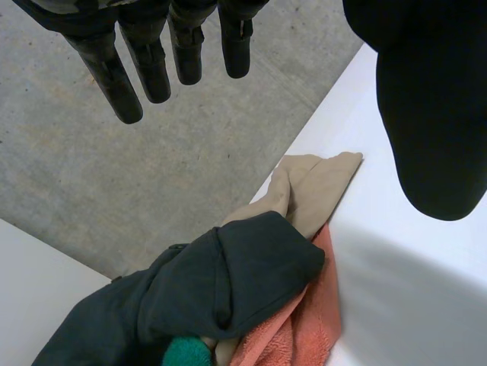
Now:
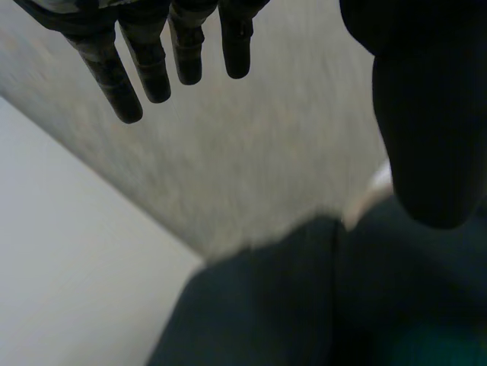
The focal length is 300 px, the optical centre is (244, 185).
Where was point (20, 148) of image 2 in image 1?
out of view
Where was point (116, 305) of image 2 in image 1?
[29, 335]
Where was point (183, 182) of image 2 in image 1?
[90, 218]
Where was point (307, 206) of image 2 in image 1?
[200, 225]
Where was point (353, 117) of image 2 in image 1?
[230, 149]
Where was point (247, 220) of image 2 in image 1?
[151, 243]
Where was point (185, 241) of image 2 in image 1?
[98, 267]
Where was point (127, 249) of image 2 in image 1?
[38, 285]
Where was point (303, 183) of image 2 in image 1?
[195, 207]
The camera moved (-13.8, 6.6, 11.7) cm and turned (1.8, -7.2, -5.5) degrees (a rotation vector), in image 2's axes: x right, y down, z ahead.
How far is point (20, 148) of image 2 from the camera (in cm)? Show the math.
Same point in image 1: out of view, so can't triangulate
Depth ≈ 45.4 cm
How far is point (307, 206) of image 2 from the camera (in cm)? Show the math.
Same point in image 1: (200, 225)
Lens distortion: small
Corrected for the turn = (200, 225) rotated by (-1.8, 7.2, 5.5) degrees = (234, 232)
Disparity in x = 234 - 307 = -73 px
Pixels from centre = 234 - 244 = -10 px
Depth = (focal length * move right - pixels from centre * move ahead) / disparity = (300 * (-13.8) - (-10) * 11.7) / (-73) = (-4140 - (-117)) / (-73) = -4023 / (-73) = 55.1 cm
